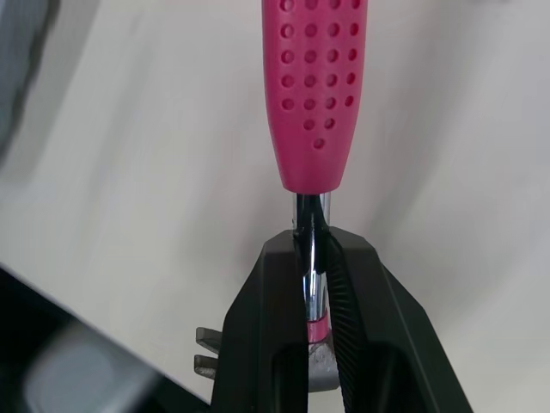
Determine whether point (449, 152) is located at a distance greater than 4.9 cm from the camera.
yes
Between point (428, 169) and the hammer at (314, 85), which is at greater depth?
point (428, 169)
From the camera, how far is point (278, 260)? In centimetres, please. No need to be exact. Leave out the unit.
8
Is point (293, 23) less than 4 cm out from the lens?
no
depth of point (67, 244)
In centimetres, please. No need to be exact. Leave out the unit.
17
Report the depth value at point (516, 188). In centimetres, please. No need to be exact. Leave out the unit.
11
